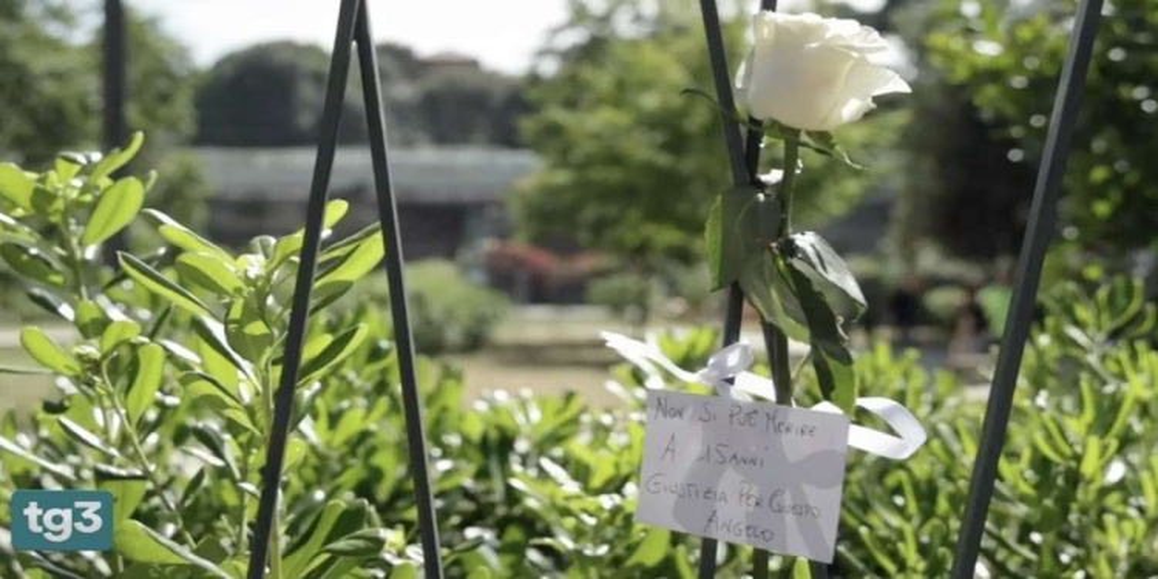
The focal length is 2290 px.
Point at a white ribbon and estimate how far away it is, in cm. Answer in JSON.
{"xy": [766, 391], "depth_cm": 108.6}
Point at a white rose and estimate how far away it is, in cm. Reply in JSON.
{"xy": [812, 71], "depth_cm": 107.0}
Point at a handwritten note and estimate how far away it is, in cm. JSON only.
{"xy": [743, 473], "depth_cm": 107.7}
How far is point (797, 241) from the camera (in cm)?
107.6
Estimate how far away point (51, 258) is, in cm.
111.3
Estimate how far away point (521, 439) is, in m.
1.207
